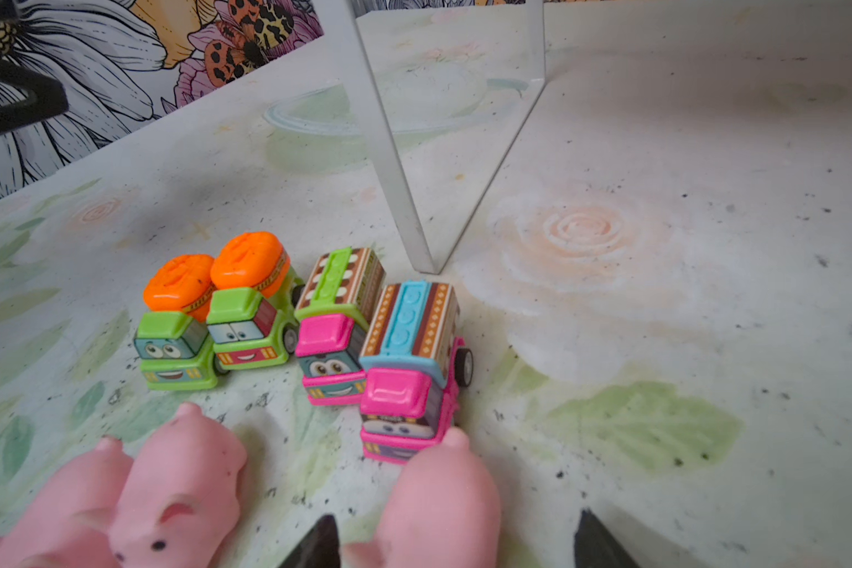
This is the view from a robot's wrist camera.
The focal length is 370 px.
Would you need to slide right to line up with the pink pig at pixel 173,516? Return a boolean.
false

